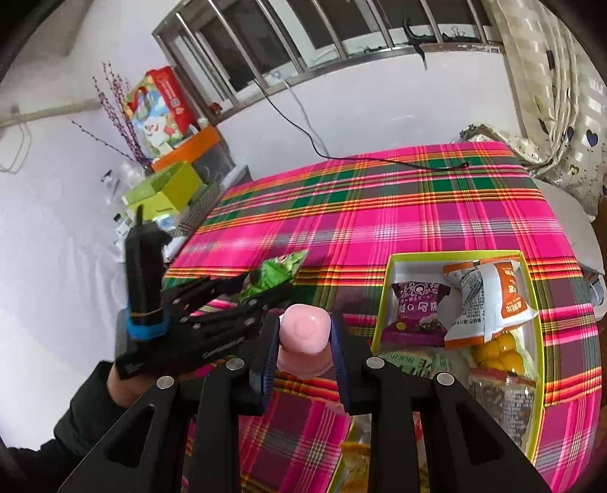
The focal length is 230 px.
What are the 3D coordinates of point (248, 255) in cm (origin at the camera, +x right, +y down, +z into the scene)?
(-9.4, -0.5, 39.9)

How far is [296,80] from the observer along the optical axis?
1.831 ft

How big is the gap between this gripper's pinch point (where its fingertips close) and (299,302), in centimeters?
15.7

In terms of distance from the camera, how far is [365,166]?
43.8 cm

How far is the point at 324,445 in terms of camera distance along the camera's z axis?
160 millimetres

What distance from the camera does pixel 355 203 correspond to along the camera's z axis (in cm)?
37.3

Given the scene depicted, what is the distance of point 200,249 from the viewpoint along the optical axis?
499 mm

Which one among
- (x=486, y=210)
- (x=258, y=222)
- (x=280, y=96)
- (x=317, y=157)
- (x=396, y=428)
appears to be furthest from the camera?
(x=317, y=157)

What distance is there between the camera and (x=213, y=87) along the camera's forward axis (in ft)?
2.248

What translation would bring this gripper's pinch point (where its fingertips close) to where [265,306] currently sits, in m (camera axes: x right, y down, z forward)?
(-0.034, 0.005, 0.069)

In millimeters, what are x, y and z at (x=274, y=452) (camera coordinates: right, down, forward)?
(-28, 190, 169)

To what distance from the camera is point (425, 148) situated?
1.316 ft

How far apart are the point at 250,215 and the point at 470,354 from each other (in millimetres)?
464

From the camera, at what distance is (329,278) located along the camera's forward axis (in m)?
0.290

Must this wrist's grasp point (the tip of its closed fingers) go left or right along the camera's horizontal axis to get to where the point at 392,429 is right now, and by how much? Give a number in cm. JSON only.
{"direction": "right", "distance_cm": 2.3}

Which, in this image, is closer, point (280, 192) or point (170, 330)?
point (170, 330)

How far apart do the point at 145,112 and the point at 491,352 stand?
1038 mm

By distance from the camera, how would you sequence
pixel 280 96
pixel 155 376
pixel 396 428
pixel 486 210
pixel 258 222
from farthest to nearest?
pixel 280 96 > pixel 258 222 > pixel 486 210 > pixel 155 376 > pixel 396 428

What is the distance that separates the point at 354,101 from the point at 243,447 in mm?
779

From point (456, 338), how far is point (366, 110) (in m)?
0.646

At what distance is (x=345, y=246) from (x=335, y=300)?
85 mm

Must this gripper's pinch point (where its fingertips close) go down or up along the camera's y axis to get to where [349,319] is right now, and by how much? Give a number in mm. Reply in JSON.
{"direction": "down", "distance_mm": 29}

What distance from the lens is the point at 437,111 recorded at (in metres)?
0.473

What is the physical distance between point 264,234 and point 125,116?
0.968 metres

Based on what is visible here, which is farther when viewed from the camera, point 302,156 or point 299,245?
point 302,156

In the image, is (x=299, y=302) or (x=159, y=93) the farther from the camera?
(x=159, y=93)

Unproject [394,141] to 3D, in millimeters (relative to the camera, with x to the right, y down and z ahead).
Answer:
(275, -352, 601)
